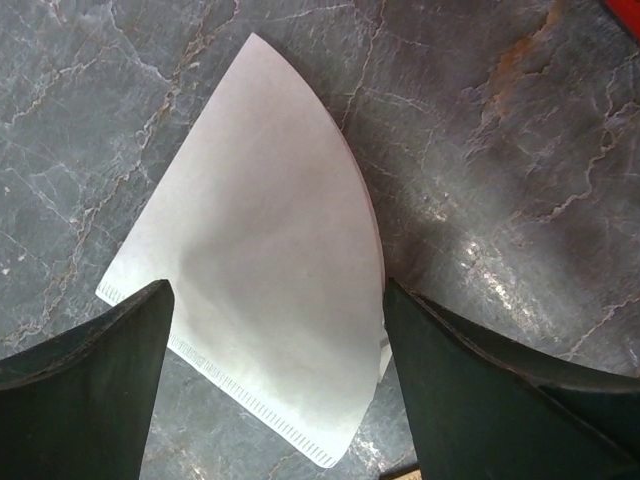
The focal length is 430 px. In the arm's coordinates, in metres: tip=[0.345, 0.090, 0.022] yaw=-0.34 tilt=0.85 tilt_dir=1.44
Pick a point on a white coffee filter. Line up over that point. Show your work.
White coffee filter: pixel (271, 250)
Spot straight below the gripper: (282, 287)
Gap right in the picture ≈ -0.004 m
Gap up in the picture ≈ 0.014 m
Picture right, in the arm's axes = (cos(yaw), sin(yaw)) = (cos(-0.34), sin(-0.34)) = (0.943, -0.333)
Picture up, in the arm's axes = (-sin(yaw), cos(yaw)) = (0.333, 0.943)
Move = gap right × picture right + gap up × picture up = -0.004 × (0.943, -0.333) + 0.014 × (0.333, 0.943) = (0.001, 0.015) m
Goal = tip + move = (0.345, 0.090) + (0.001, 0.015) = (0.346, 0.105) m
Distance to move = √(0.001² + 0.015²) = 0.015 m
Already lined up (within 0.02 m)? 0.015 < 0.02, so yes
